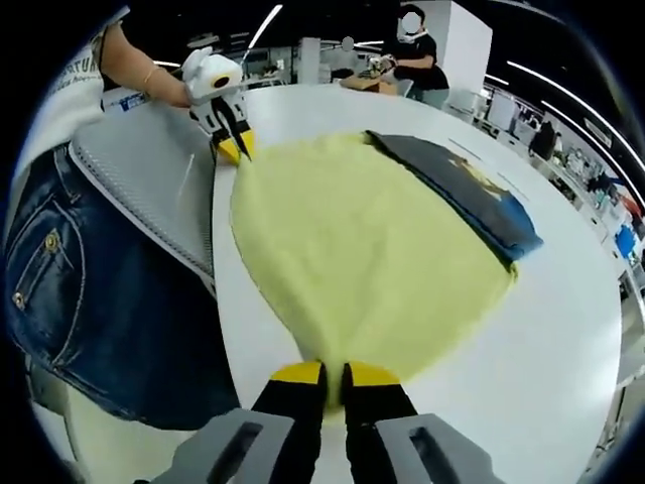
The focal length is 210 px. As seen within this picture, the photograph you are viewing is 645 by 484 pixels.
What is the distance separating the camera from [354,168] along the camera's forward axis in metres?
0.259

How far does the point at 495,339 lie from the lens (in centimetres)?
12.6

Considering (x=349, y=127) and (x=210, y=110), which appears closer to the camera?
(x=210, y=110)

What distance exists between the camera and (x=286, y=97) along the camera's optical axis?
69.2cm

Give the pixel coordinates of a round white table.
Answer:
(564, 303)

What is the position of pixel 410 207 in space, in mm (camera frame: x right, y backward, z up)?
(86, -216, 59)

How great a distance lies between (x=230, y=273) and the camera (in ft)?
0.502

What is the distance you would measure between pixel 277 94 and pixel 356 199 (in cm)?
98.8

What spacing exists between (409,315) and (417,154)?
0.290 metres

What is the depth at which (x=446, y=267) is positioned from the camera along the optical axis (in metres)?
0.167

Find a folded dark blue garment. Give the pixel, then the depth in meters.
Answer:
(464,186), 0.261 meters

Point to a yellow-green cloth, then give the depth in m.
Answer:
(353, 242), 0.176 m

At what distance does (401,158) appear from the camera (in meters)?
0.286

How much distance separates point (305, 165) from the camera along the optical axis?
0.848ft

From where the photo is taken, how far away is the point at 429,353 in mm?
121

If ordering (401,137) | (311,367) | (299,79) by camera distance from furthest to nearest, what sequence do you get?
(299,79), (401,137), (311,367)

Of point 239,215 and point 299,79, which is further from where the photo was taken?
point 299,79

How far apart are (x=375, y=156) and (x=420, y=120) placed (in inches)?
18.73

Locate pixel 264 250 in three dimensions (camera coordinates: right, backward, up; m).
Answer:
(-0.053, -0.166, 0.009)

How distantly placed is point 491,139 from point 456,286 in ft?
3.348
